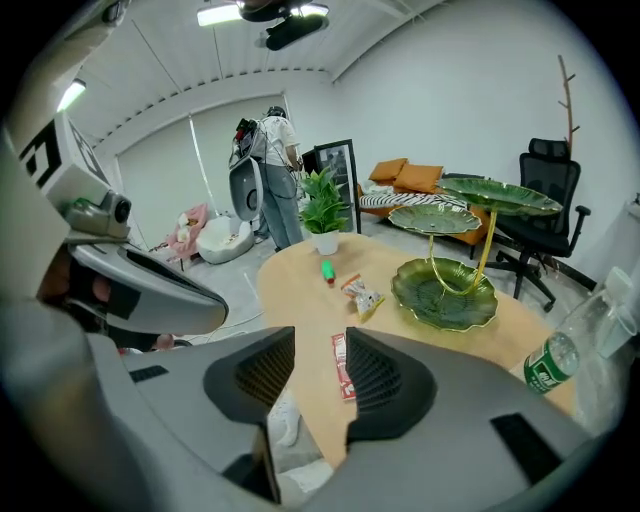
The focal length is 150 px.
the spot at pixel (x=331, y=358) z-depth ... 0.245 metres
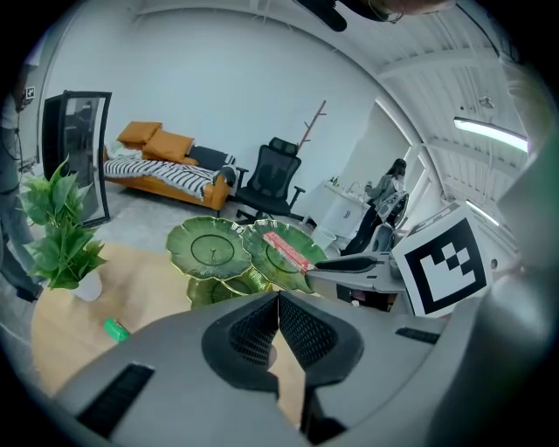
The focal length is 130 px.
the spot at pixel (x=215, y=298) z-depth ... 0.327 metres
